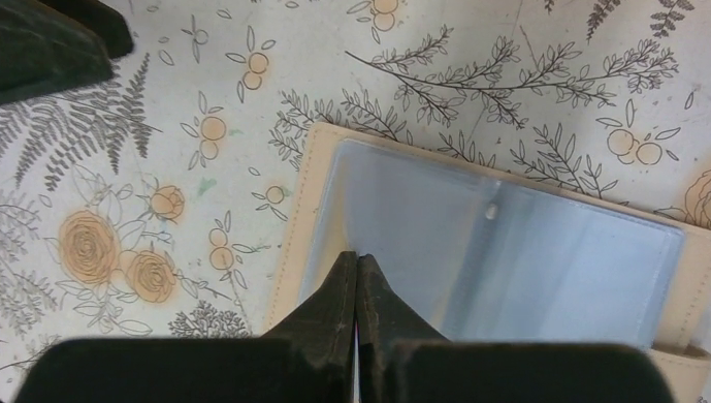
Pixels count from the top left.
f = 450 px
**Question:** Where along the depth axis is the surface at x=661, y=187, counting from the camera?
1. 15.6 inches
2. 9.9 inches
3. 6.3 inches
**Answer:** 3.

**Question:** What's the depth of the surface at x=603, y=2 in this frame?
1. 6.3 inches
2. 4.0 inches
**Answer:** 1.

**Question:** distance from camera to the surface at x=643, y=310?
1. 10.9 inches
2. 18.5 inches
3. 6.4 inches
**Answer:** 3.

**Question:** How far back from the lens is the surface at x=349, y=86?
1. 7.4 inches
2. 3.7 inches
**Answer:** 1.

**Question:** How long would a straight line from the surface at x=661, y=187 to the surface at x=603, y=2 be?
1. 2.8 inches
2. 4.5 inches
3. 7.3 inches
4. 1.7 inches
**Answer:** 1.

**Question:** Report the depth value at the surface at x=384, y=259.
1. 11.6 inches
2. 4.7 inches
3. 7.4 inches
4. 18.1 inches
**Answer:** 3.

**Question:** I'm trying to tell which is farther from the camera, the surface at x=68, y=317 or the surface at x=426, y=88.
1. the surface at x=68, y=317
2. the surface at x=426, y=88
**Answer:** 1.

